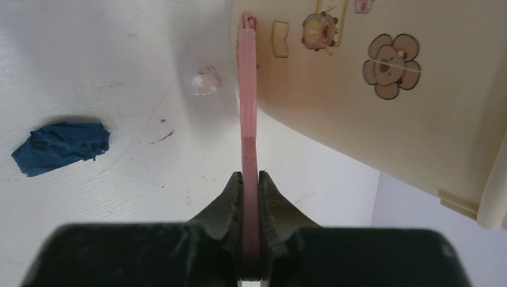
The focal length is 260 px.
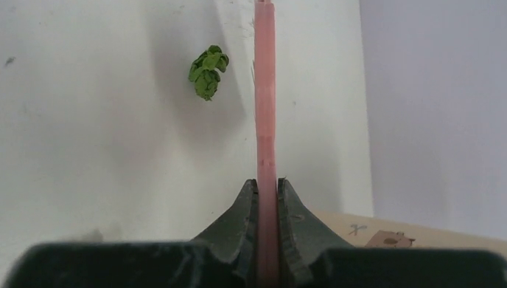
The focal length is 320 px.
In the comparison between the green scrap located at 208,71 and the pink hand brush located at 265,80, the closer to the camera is the pink hand brush.
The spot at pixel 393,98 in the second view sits 0.477 m from the camera.
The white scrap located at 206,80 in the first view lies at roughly 0.257 m from the camera.
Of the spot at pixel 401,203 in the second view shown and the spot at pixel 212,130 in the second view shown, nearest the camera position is the spot at pixel 212,130 in the second view shown.
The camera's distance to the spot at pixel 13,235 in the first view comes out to 0.203 m.
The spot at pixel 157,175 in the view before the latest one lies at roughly 0.260 m from the camera.
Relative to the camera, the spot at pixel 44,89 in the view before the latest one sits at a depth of 0.184 m.
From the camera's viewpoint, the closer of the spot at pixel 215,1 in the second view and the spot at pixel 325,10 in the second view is the spot at pixel 215,1 in the second view.
